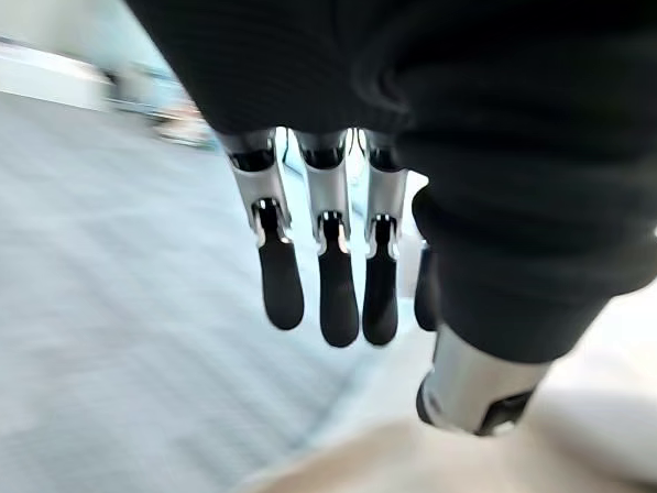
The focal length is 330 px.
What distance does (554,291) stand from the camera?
2.46 inches

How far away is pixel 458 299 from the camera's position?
0.247 feet

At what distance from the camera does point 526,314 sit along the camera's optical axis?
0.225 feet

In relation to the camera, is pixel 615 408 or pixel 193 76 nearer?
pixel 193 76

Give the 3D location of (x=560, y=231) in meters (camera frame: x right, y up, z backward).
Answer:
(0.041, 0.003, -0.057)

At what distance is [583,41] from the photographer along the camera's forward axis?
0.043 metres

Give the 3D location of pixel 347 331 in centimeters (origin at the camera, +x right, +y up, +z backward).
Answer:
(0.8, -3.8, -14.6)

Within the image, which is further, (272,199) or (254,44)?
(272,199)

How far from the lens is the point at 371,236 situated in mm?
146

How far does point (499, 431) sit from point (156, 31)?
0.412ft

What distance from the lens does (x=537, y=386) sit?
3.19 inches

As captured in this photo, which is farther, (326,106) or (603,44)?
(326,106)

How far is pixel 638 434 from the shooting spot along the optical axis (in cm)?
21.9

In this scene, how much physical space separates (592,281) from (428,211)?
33 mm

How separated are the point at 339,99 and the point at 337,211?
0.236ft

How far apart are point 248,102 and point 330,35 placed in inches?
1.05

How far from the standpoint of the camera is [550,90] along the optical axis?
0.047 m

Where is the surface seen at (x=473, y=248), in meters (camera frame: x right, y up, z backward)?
(0.029, 0.000, -0.065)

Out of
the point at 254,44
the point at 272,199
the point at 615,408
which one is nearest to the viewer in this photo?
the point at 254,44

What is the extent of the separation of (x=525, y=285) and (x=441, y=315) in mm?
24

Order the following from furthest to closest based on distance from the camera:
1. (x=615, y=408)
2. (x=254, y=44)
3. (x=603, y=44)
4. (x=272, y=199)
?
1. (x=615, y=408)
2. (x=272, y=199)
3. (x=254, y=44)
4. (x=603, y=44)

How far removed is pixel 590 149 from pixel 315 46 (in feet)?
0.161

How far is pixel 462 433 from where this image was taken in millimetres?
93
